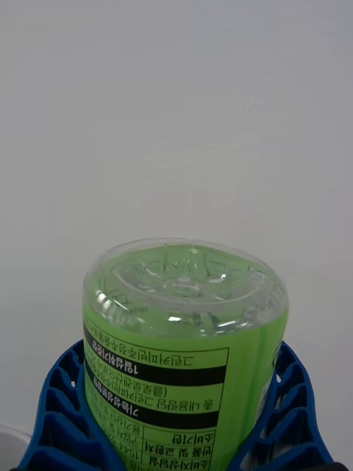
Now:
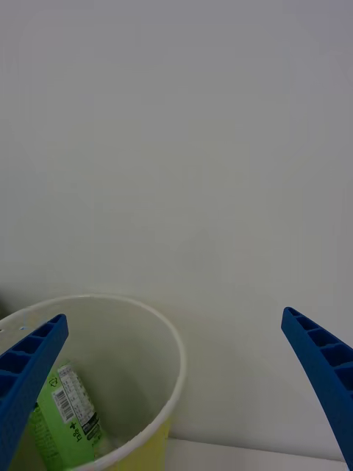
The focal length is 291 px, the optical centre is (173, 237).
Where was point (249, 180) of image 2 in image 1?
out of view
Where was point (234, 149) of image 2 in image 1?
out of view
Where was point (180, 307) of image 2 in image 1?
out of view
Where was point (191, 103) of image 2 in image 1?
out of view
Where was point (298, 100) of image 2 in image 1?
out of view
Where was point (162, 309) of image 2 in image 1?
out of view
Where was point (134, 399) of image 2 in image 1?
out of view
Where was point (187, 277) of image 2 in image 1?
out of view
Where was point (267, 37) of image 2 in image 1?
out of view
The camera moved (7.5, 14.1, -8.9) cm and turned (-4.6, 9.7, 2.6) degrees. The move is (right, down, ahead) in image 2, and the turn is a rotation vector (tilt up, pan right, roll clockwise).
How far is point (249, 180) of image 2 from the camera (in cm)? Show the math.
Match in image 1: out of view, so can't triangulate
Depth by eye ≈ 29.1 cm
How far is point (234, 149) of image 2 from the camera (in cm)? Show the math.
Match in image 1: out of view, so can't triangulate
Depth by eye ≈ 28.3 cm
